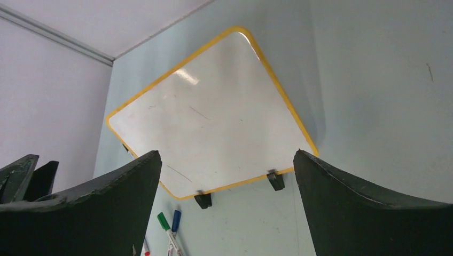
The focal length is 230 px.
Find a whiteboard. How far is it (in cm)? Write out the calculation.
Location: (212, 116)
Opposite edges: (173, 69), (242, 183)
Size in pixels = sqrt((242 - 173)^2 + (183 - 69)^2) = 133 px
Physical size: about 20.7 cm
Distance = focal length * physical size / size in pixels = 230 * 20.7 / 133 = 35.8 cm
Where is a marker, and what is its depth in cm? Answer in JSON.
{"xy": [162, 221], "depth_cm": 47.1}
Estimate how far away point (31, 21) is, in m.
0.708
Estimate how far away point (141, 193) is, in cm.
11.5
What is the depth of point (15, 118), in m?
0.663
